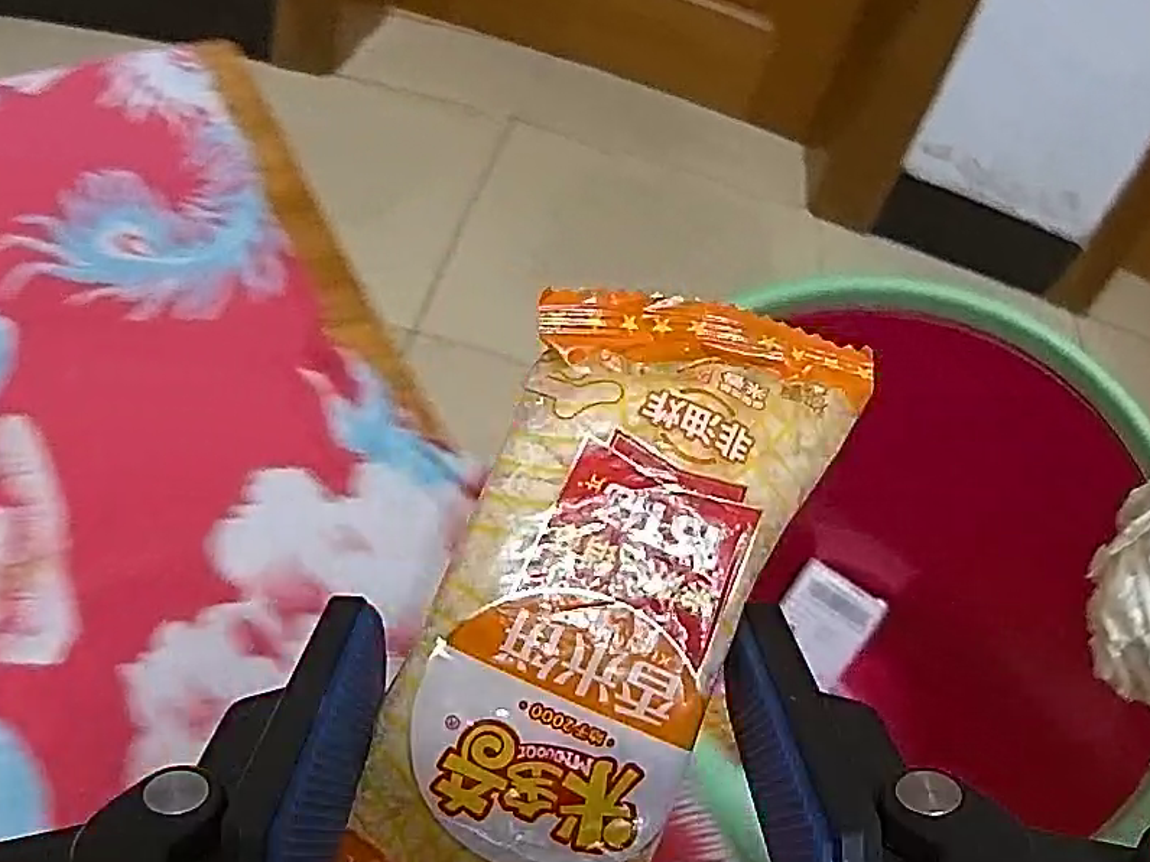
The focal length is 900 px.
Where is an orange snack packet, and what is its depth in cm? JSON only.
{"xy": [529, 761], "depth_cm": 10.1}
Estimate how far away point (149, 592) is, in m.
0.188
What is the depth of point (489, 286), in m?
1.101
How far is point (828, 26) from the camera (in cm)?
134.0
